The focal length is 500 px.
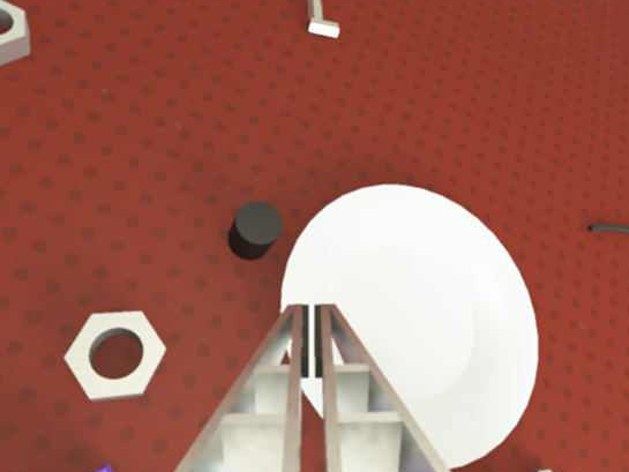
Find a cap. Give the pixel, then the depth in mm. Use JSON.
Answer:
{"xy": [254, 230], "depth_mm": 229}

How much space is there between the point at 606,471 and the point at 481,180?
0.175 m

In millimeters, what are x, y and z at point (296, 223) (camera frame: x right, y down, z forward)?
(-10, -7, 264)

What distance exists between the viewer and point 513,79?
360mm

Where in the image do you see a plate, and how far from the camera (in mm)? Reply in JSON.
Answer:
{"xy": [424, 311], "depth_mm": 265}

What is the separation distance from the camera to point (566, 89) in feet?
1.230

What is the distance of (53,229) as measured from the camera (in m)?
0.226

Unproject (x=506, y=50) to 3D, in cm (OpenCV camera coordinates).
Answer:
(14.3, -13.8, 36.9)

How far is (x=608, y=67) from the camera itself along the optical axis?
15.84 inches

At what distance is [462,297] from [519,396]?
0.186ft

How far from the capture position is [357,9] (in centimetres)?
33.5

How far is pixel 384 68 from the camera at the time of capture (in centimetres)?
32.3

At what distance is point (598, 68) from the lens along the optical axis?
0.397 m

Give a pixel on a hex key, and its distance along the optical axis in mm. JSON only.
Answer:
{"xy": [316, 12], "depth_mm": 311}

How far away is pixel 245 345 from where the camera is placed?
9.21 inches
